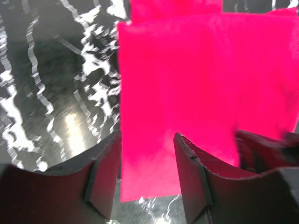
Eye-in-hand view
Operator: In gripper-forward terms, how far away is the red t-shirt at (187, 74) from the tips?
Robot: Roughly 7.9 cm ahead of the tips.
Operator: State whether the red t-shirt at (187, 74) appears left or right of the gripper.
Robot: Should be right.
